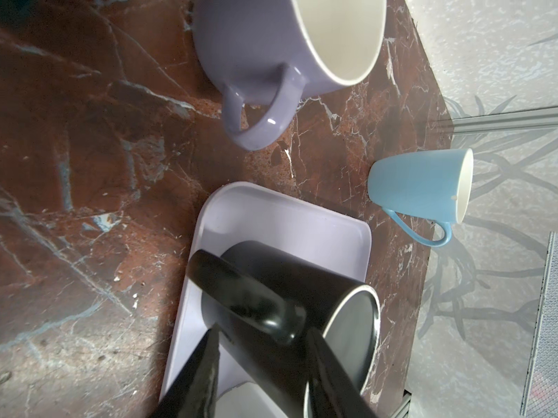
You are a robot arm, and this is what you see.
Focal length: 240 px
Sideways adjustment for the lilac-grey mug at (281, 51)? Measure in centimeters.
0.8 centimeters right
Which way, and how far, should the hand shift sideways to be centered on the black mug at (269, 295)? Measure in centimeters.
0.3 centimeters right
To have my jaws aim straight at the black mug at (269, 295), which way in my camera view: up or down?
up
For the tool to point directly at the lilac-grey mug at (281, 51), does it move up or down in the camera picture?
up
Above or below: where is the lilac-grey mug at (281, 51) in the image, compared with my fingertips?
above
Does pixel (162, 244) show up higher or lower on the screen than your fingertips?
higher
